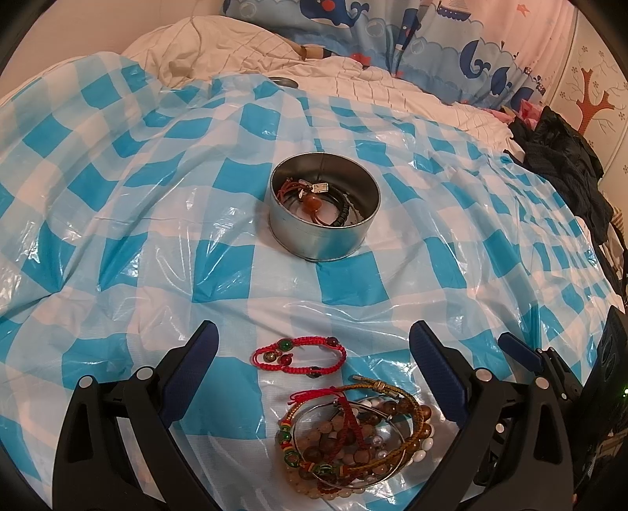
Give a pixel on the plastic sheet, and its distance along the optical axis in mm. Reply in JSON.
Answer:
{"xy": [220, 219], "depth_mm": 206}

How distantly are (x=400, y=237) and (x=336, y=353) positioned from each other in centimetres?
13.8

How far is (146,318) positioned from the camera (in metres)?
0.14

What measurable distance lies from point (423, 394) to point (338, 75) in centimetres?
85.3

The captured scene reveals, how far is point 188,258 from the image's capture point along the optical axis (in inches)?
7.22

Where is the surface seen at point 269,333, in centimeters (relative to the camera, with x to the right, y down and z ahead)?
(-2.9, 5.4, 16.0)

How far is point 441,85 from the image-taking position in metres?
0.72

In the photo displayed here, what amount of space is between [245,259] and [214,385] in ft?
0.35

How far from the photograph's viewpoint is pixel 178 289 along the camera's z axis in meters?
0.17

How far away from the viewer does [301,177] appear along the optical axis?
0.779 feet

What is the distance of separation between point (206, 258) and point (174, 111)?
0.37 metres

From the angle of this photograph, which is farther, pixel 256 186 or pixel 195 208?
pixel 256 186

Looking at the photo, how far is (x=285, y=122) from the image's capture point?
0.985 ft

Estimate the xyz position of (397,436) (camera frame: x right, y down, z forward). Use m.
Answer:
(0.051, 0.107, 0.107)

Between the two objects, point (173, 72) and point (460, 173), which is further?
point (173, 72)

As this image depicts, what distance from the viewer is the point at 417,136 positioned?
1.405 feet

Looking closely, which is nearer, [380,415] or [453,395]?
[453,395]

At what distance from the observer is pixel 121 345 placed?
0.376 feet
